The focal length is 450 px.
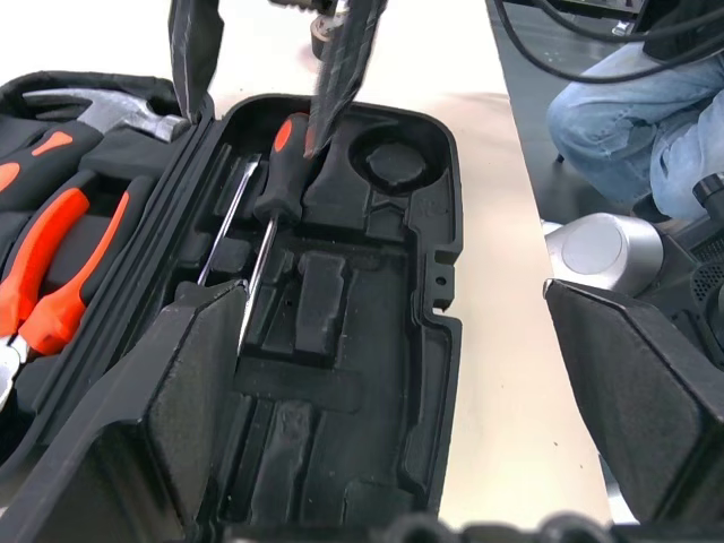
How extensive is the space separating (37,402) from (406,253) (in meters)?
0.171

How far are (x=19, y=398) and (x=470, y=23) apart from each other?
0.424 m

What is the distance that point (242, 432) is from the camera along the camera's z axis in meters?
0.175

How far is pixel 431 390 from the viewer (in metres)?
0.178

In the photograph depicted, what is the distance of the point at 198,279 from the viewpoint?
0.210 metres

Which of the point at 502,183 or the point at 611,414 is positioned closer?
the point at 611,414

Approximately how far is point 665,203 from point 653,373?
93.7 centimetres

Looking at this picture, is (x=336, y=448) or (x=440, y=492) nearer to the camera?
(x=440, y=492)

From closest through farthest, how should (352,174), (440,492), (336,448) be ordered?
(440,492) → (336,448) → (352,174)

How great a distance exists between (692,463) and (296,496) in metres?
0.134

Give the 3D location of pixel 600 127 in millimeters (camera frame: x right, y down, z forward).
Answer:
(482, -299, 901)

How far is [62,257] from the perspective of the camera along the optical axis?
21.3cm

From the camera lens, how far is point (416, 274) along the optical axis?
0.699ft

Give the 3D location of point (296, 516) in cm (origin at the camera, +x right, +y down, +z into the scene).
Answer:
(-2.4, 8.8, 16.0)

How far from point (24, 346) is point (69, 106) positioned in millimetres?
176

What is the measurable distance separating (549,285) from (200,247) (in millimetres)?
167

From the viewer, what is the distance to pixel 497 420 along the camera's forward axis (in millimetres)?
198

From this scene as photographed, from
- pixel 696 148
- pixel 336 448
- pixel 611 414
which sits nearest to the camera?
pixel 611 414

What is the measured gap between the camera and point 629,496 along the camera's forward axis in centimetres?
7.3

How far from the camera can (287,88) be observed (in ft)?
1.056

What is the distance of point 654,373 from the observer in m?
0.066

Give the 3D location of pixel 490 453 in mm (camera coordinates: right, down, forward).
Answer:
(54, 77, 190)

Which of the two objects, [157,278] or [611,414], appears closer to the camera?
[611,414]
